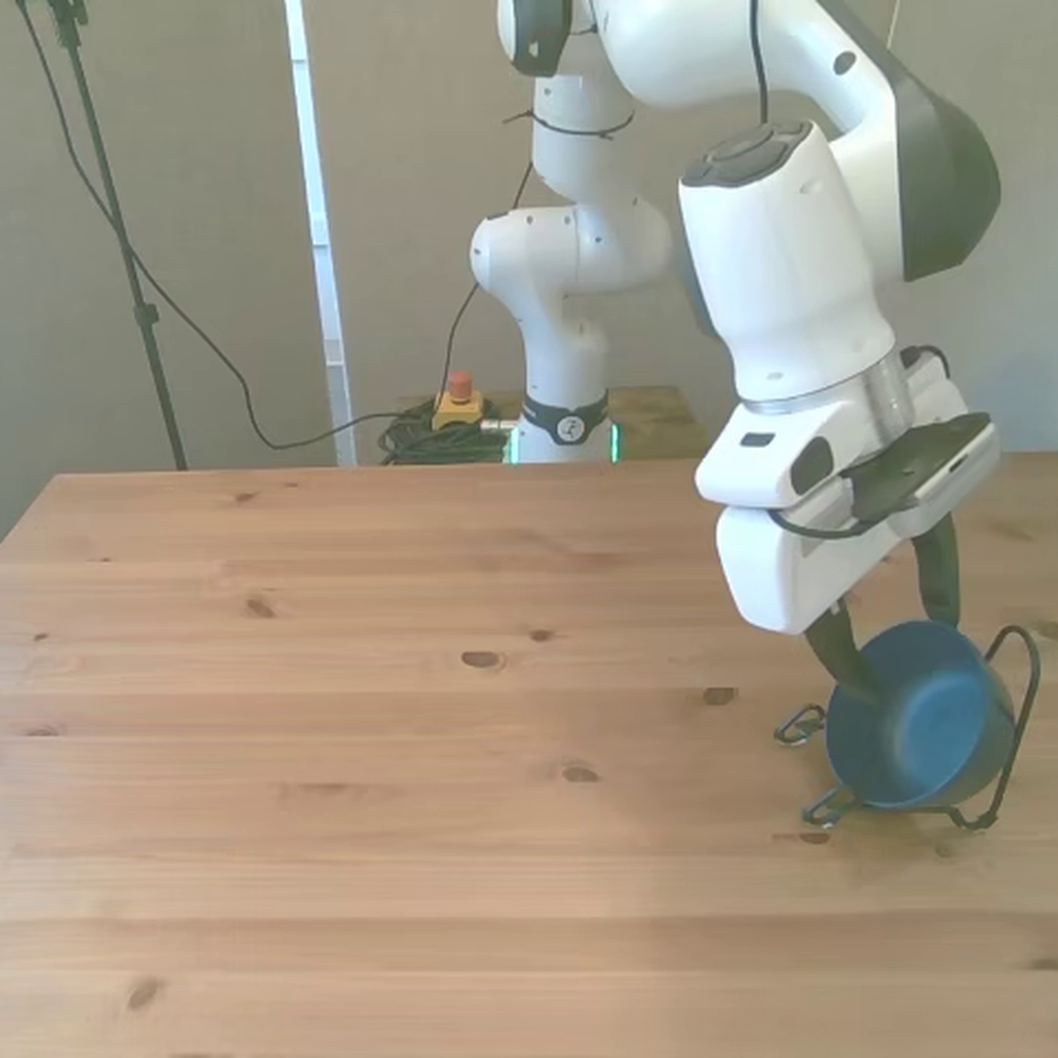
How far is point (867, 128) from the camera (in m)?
0.512
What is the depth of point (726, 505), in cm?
50.3
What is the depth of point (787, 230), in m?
0.435
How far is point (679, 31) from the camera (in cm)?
61.0
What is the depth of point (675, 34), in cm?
61.2
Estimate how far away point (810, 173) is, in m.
0.430
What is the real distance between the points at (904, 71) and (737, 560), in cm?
31.7
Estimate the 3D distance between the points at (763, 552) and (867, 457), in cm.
8.5
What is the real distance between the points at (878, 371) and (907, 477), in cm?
9.3
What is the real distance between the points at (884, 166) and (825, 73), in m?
0.115
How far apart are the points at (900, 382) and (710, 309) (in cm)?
10.9
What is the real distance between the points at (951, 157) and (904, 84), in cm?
7.5
